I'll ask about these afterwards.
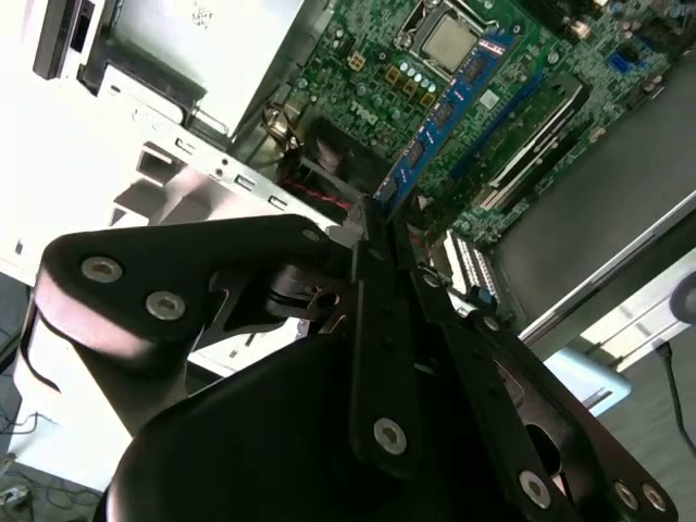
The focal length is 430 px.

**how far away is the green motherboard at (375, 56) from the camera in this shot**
Roughly 13.8 inches.

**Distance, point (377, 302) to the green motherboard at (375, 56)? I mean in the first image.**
roughly 12.1 inches

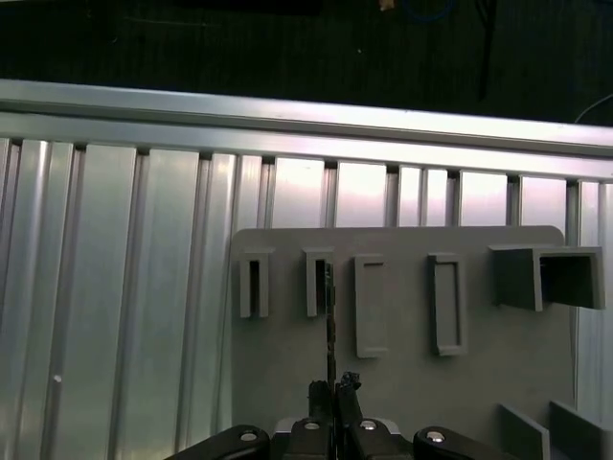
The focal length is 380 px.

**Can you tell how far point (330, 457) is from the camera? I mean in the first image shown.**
Depth: 2.6 inches.

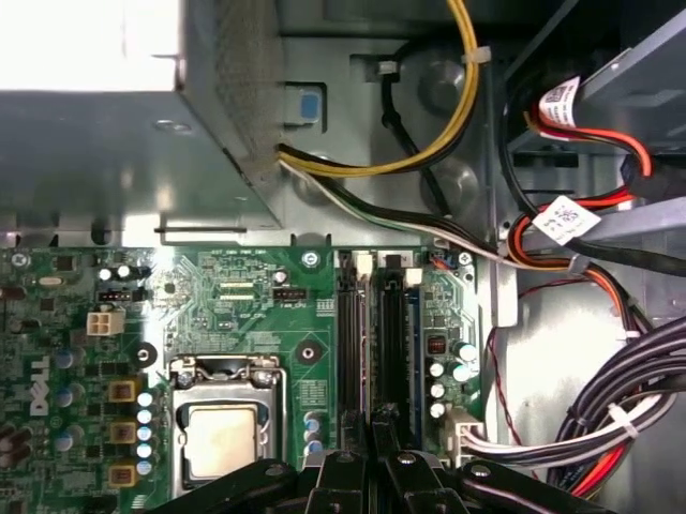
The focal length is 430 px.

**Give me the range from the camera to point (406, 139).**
It's roughly 8.3 inches from the lens.

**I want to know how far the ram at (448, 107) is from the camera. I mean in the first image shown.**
Its depth is about 5.8 inches.

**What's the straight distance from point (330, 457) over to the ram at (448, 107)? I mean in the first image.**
roughly 4.7 inches

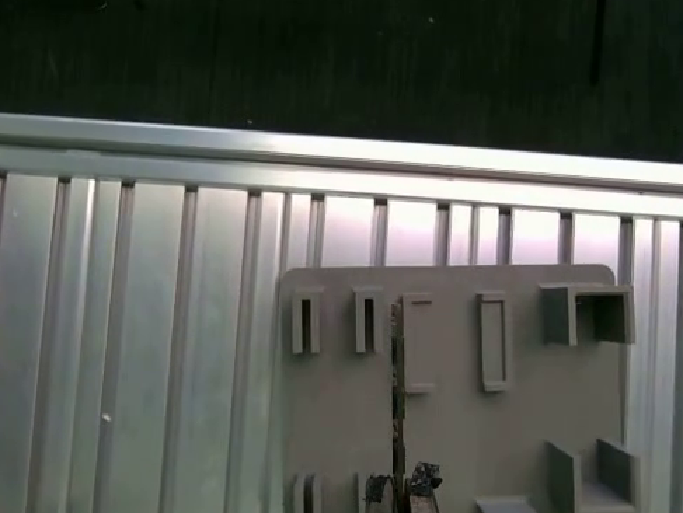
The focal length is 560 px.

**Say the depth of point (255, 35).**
I'd estimate 46.2 inches.

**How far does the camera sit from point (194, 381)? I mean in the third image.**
About 7.5 inches.

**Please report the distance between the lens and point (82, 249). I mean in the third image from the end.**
Maybe 9.1 inches.

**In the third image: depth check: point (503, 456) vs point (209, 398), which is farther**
Point (209, 398) lies farther out.

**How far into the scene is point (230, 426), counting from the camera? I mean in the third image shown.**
7.4 inches or so.

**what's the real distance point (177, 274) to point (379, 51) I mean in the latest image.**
Roughly 37.5 inches.

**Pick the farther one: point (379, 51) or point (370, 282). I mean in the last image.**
Point (379, 51).

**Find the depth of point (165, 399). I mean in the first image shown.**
I'd estimate 2.9 inches.

